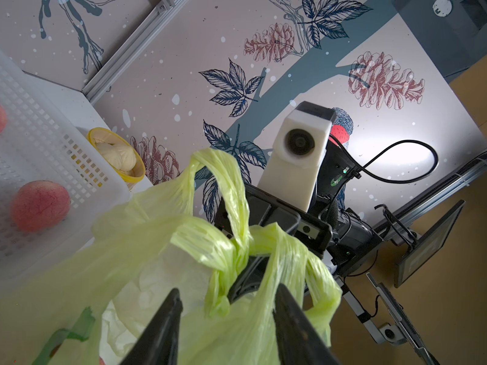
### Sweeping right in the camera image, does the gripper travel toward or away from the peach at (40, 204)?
Away from

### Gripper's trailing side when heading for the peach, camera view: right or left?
Right

